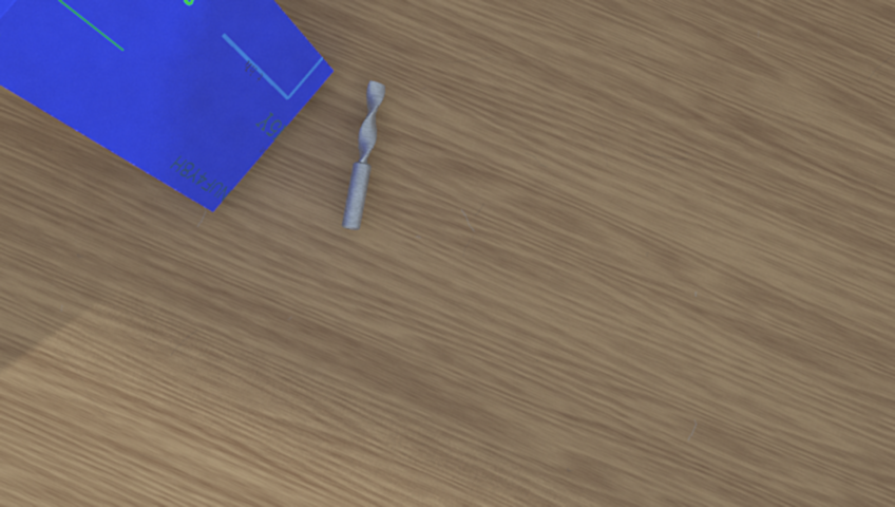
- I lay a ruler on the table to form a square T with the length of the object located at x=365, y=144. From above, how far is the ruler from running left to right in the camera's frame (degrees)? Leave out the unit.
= 13
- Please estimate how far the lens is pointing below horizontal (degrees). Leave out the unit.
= 87
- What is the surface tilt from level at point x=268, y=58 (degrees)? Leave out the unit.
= 68
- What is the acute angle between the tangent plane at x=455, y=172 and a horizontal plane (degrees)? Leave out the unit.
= 0
